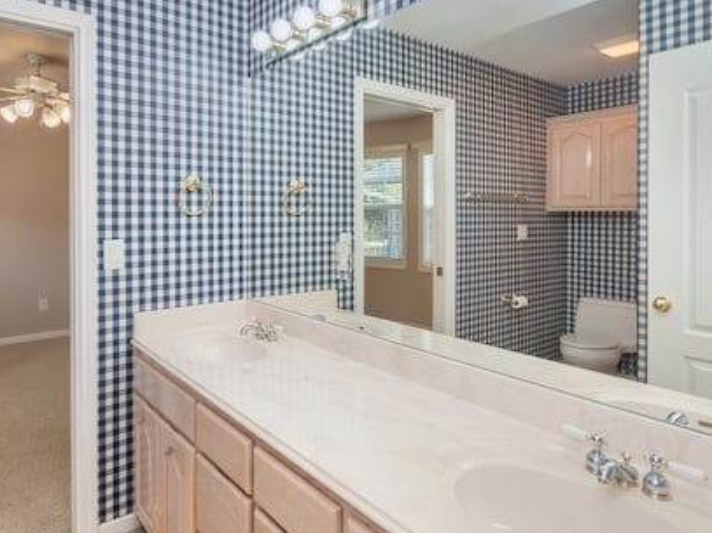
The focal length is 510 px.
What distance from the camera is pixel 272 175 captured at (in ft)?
7.31

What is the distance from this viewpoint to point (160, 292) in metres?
2.09

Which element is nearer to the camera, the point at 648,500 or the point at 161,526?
the point at 648,500

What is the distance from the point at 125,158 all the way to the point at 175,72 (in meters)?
0.44

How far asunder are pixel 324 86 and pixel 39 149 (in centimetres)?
422

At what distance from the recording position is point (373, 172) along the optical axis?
1.81m

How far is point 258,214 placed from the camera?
89.9 inches

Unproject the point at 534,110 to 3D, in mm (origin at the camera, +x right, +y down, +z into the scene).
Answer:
(441, -397, 1303)

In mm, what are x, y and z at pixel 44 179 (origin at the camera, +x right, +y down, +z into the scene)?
(-3220, -901, 4860)

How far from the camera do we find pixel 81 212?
1.85 metres

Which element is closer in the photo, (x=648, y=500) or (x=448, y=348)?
(x=648, y=500)

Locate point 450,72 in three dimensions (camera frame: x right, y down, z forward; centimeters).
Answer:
(28, -59, 152)

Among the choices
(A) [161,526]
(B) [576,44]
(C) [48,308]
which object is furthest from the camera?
(C) [48,308]

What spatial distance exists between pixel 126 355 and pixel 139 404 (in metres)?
0.20

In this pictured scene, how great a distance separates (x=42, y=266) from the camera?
493 centimetres

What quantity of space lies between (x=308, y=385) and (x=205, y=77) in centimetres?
143

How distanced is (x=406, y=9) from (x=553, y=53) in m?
0.56

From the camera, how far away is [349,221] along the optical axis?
1987mm

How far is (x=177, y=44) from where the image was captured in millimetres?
2051

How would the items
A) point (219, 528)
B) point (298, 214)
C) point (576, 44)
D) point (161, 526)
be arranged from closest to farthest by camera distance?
point (576, 44), point (219, 528), point (161, 526), point (298, 214)

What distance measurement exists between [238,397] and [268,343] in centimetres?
64

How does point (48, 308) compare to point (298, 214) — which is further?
point (48, 308)

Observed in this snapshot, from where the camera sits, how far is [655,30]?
3.56ft
